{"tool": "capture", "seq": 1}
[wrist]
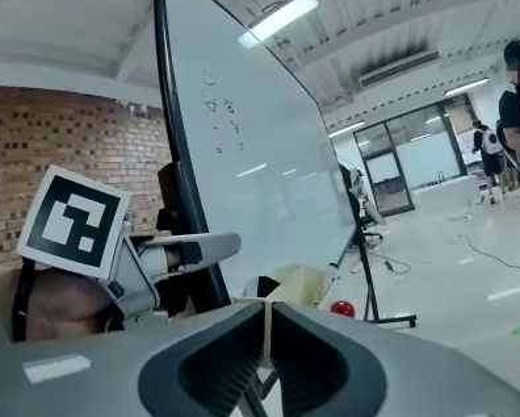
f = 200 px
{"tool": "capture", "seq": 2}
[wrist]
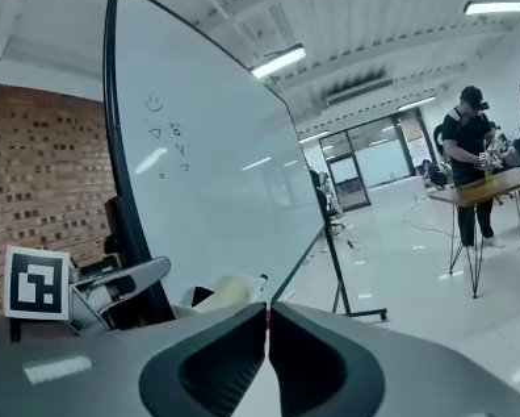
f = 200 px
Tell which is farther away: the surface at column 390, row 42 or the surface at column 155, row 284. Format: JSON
{"estimate": "surface at column 390, row 42"}

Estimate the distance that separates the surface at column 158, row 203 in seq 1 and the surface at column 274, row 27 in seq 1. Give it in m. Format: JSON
{"estimate_m": 1.56}

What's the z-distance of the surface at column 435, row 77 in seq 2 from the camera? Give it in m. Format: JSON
{"estimate_m": 2.66}

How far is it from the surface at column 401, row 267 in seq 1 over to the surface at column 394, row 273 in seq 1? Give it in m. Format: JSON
{"estimate_m": 0.11}

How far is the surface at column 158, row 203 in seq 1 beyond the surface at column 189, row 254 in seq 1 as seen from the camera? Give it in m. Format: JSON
{"estimate_m": 1.32}

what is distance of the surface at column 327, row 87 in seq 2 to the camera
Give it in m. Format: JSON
{"estimate_m": 2.99}

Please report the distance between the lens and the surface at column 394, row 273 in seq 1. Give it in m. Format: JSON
{"estimate_m": 1.66}

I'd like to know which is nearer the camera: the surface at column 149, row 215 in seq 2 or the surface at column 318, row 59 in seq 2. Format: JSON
{"estimate": "surface at column 149, row 215 in seq 2"}

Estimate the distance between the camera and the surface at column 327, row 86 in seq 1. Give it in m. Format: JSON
{"estimate_m": 2.65}

